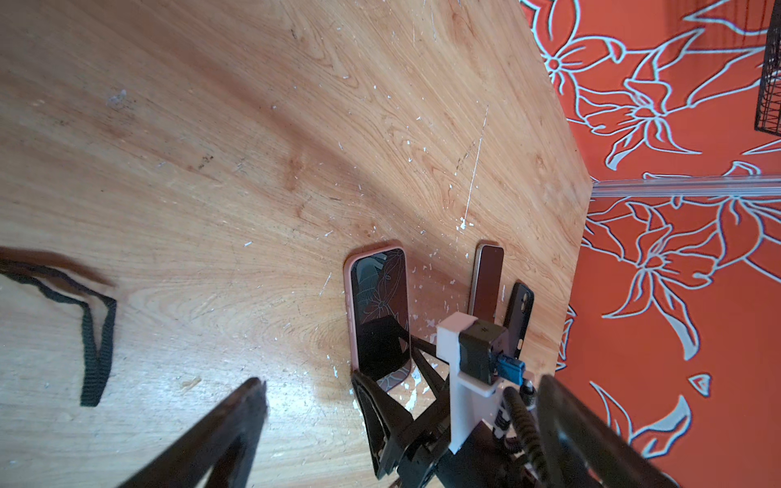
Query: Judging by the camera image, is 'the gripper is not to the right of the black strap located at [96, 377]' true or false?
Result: false
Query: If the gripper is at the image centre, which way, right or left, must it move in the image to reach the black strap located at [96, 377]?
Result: left
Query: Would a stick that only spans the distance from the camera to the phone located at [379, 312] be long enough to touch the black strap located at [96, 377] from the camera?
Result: yes
